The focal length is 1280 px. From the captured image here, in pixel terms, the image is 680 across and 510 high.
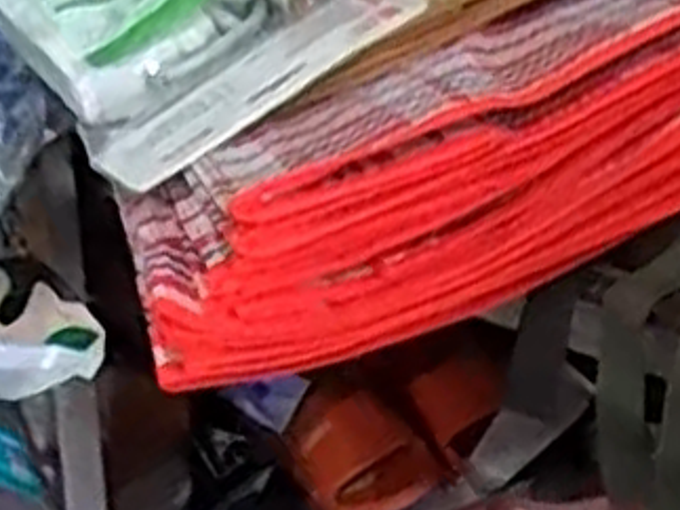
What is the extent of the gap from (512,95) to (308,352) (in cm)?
13.2

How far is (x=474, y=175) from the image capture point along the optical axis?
0.490 meters

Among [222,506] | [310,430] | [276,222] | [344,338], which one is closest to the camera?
[276,222]

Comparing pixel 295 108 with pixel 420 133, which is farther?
pixel 295 108

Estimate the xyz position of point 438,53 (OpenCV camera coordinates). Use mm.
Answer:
(42, -85, 544)

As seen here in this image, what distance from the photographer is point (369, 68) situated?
56.1 centimetres

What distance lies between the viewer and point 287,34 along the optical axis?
23.78 inches

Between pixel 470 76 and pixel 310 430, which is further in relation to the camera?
pixel 310 430

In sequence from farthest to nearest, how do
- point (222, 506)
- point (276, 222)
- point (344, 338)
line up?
point (222, 506)
point (344, 338)
point (276, 222)

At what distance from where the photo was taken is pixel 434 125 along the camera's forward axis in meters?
0.474

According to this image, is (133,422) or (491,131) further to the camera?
(133,422)

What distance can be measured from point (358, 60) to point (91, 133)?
5.24 inches

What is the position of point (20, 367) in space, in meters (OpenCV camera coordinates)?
(-0.194, 0.069, 0.807)

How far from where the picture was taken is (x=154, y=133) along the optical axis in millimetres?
581

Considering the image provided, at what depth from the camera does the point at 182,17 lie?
636 mm

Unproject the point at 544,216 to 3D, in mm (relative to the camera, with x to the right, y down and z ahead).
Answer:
(82, -16, 514)

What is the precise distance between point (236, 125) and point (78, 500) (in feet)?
1.374

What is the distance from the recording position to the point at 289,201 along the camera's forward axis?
18.36 inches

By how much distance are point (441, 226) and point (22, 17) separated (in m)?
0.288

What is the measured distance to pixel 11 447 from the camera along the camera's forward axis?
915 millimetres

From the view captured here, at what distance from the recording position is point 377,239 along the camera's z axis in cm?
49.1

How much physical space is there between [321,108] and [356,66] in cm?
2.5

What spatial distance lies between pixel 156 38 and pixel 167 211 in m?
0.120
